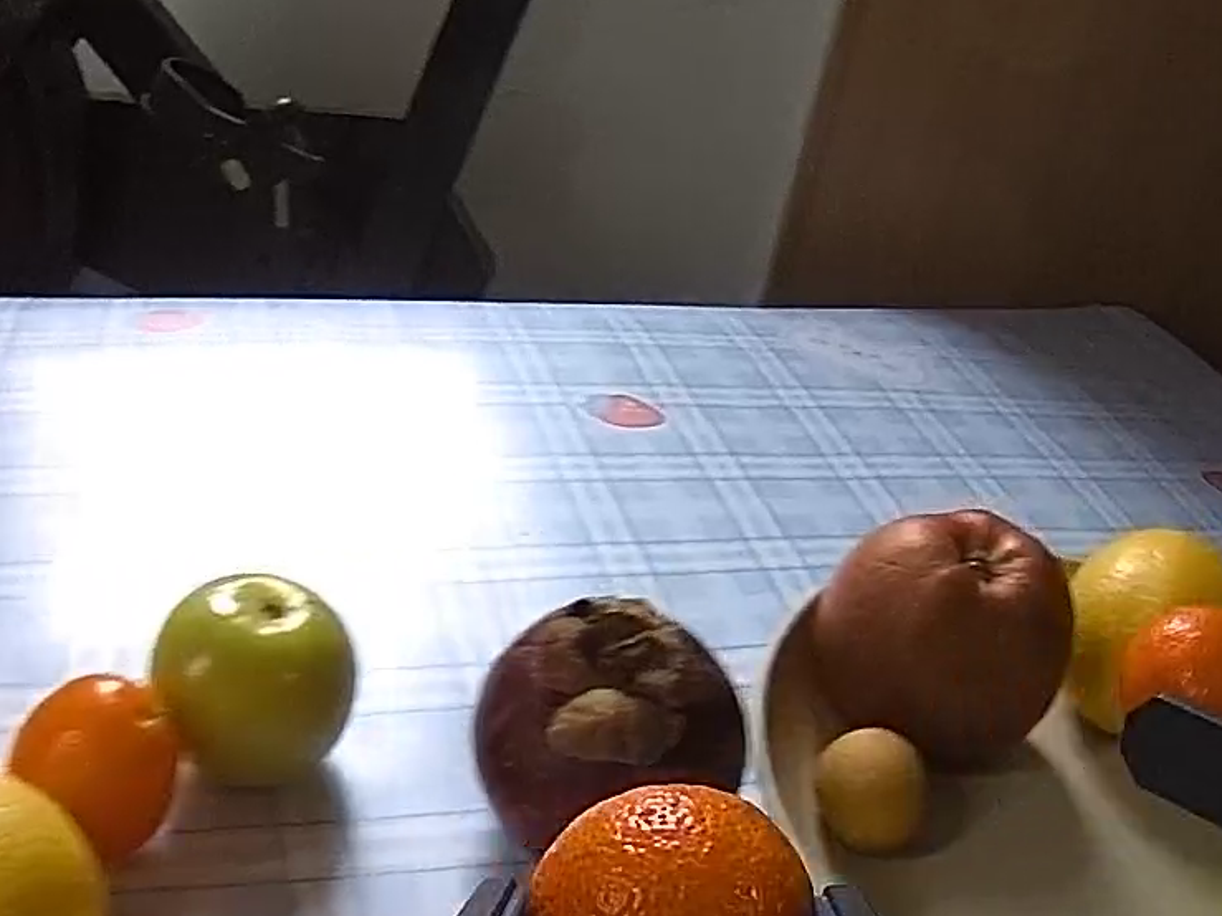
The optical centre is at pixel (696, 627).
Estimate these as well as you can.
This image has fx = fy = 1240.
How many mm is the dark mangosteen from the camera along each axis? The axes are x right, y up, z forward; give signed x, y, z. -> [-10, -19, 237]
